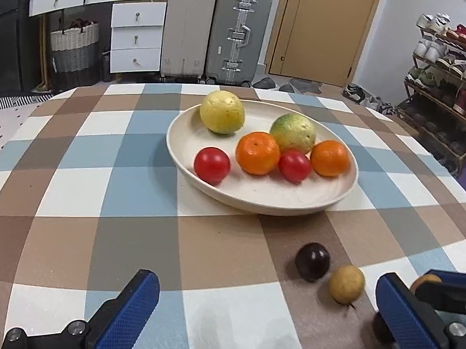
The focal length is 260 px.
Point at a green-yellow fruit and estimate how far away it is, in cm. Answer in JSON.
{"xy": [221, 110], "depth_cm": 26.1}
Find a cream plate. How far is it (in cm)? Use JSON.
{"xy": [270, 194], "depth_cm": 23.6}
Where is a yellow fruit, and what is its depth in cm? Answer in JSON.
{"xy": [346, 284], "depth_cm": 15.8}
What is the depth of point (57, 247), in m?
0.143
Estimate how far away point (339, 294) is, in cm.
15.9
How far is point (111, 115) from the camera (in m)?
0.289
